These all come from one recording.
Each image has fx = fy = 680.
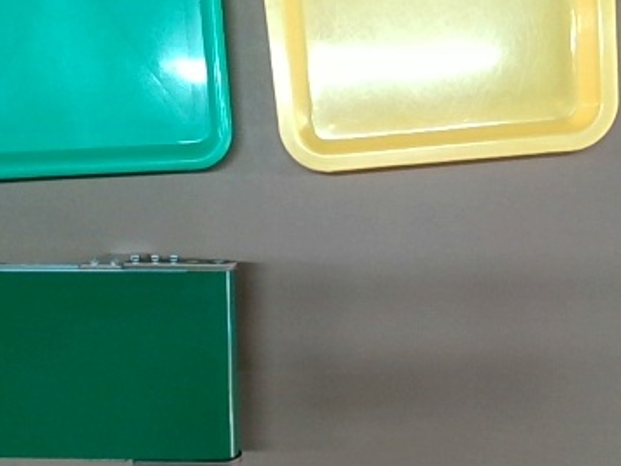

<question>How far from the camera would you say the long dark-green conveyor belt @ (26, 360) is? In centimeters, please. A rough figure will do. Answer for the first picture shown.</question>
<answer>53 cm</answer>
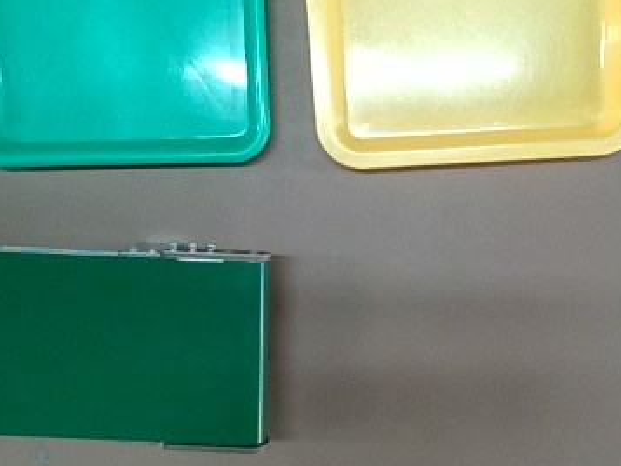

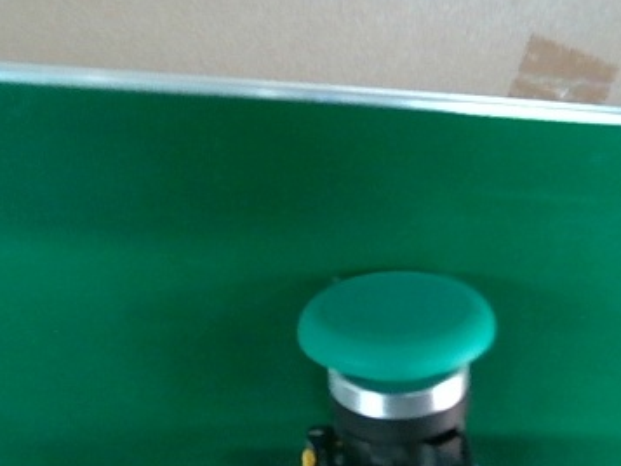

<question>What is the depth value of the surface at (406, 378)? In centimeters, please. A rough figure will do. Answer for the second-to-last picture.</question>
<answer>58 cm</answer>
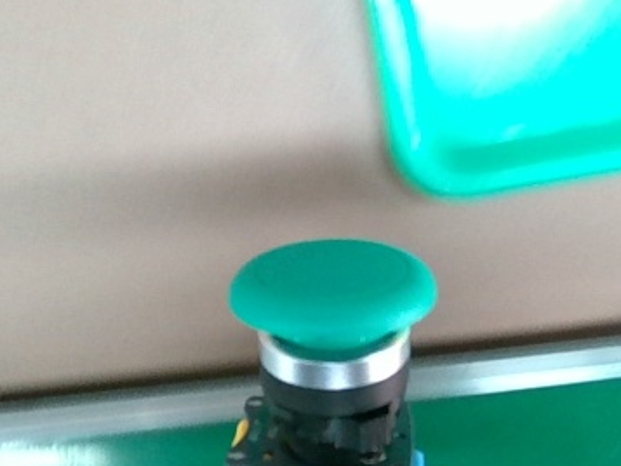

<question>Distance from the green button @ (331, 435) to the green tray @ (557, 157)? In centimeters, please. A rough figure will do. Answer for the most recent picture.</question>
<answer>19 cm</answer>
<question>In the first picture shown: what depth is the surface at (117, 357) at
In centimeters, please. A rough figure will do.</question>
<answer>52 cm</answer>
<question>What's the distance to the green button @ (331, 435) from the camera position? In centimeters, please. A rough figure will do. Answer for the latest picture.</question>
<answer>13 cm</answer>
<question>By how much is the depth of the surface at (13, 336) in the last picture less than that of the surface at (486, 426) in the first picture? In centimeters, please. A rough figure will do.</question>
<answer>24 cm</answer>
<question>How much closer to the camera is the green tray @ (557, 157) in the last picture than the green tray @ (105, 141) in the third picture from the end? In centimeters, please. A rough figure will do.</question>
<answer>32 cm</answer>
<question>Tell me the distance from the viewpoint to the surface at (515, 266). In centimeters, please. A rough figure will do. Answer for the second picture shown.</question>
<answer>56 cm</answer>
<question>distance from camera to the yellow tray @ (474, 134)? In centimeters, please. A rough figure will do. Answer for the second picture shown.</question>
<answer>56 cm</answer>
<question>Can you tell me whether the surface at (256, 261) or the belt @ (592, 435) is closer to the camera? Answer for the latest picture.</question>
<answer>The surface at (256, 261)</answer>
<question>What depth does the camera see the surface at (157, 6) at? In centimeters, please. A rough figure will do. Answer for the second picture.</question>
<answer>58 cm</answer>
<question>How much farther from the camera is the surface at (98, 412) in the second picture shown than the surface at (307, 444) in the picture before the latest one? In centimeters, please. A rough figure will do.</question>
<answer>39 cm</answer>
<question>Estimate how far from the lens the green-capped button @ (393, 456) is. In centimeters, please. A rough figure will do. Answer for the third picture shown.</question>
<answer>14 cm</answer>
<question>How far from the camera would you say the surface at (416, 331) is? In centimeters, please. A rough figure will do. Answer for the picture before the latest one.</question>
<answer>13 cm</answer>
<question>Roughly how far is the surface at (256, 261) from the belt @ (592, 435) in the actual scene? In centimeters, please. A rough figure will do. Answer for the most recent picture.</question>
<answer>17 cm</answer>
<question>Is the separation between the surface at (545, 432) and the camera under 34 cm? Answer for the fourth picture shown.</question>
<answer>Yes</answer>
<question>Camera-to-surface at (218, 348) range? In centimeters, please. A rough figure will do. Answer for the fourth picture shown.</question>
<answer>32 cm</answer>
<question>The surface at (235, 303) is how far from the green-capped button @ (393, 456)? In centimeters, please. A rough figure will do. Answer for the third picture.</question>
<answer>5 cm</answer>
